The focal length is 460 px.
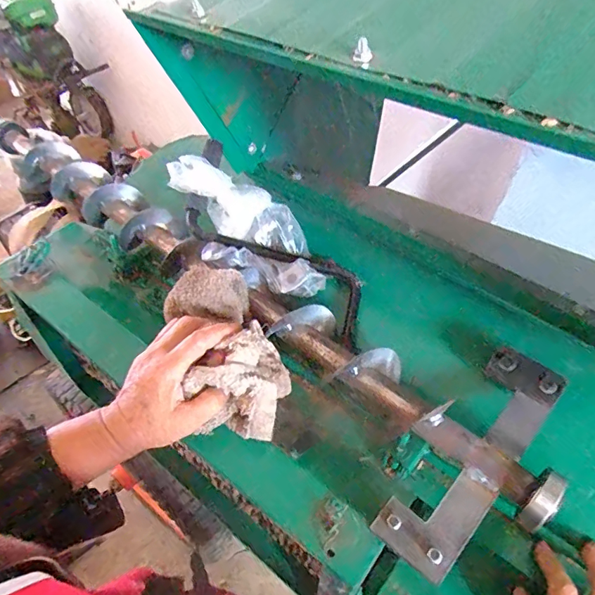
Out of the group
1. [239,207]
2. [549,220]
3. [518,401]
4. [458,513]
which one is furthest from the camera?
[549,220]

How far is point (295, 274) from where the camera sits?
0.481 meters

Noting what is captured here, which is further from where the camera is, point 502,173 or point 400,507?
point 502,173

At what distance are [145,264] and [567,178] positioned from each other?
0.909 meters

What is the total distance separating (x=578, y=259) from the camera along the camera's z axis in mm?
825

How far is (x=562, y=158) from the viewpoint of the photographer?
40.21 inches

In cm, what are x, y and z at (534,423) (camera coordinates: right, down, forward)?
(20.4, 10.9, 39.7)

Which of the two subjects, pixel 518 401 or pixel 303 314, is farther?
pixel 303 314

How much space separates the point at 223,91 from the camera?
1.753 feet

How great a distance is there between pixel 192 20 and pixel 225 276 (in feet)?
0.748

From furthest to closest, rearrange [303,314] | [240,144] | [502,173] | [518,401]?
[502,173]
[240,144]
[303,314]
[518,401]

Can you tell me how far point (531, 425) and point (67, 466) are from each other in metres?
0.402

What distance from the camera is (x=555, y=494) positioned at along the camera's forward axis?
34.2 cm

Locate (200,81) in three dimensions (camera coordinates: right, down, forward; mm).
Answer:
(-107, -235, 512)

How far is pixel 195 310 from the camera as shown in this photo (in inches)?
18.09

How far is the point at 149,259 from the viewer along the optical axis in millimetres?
633

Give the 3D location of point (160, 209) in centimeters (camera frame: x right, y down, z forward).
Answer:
(-17.3, -10.9, 57.8)

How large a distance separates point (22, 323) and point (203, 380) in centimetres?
172.5

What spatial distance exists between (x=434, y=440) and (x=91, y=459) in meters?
0.298

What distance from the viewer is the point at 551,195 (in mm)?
1053

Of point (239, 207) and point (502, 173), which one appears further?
point (502, 173)

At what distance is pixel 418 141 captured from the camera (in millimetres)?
1243

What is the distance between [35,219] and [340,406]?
2.782ft
